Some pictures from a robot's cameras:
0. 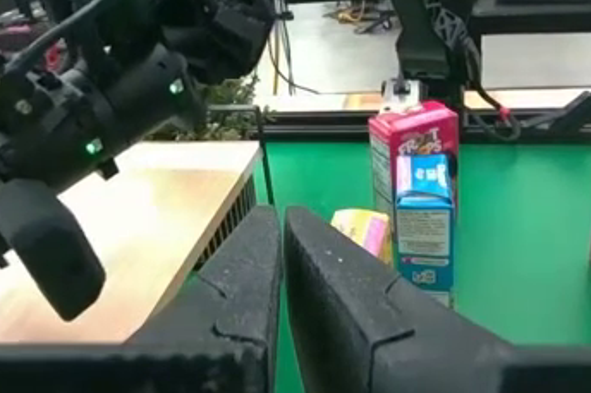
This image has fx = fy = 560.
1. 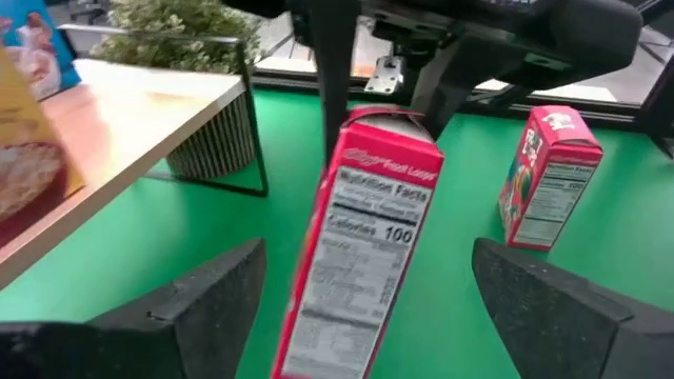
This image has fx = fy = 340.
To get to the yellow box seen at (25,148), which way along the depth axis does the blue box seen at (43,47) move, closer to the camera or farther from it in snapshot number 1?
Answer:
closer
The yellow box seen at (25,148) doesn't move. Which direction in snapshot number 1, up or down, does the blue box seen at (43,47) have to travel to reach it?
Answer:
down
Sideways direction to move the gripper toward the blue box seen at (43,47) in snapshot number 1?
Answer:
left
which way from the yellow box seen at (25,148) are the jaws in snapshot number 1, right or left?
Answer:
right
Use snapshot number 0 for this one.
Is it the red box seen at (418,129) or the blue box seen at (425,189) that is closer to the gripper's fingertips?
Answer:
the blue box
